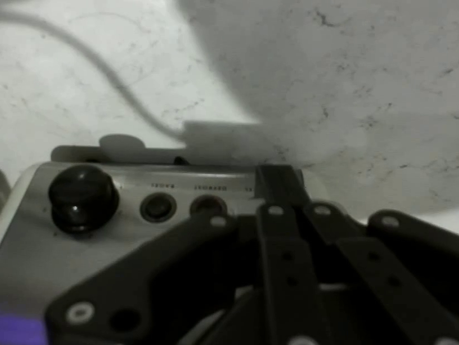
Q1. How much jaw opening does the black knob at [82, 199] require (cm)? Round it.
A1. About 3cm

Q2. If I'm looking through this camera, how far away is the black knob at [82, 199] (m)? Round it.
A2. About 0.17m

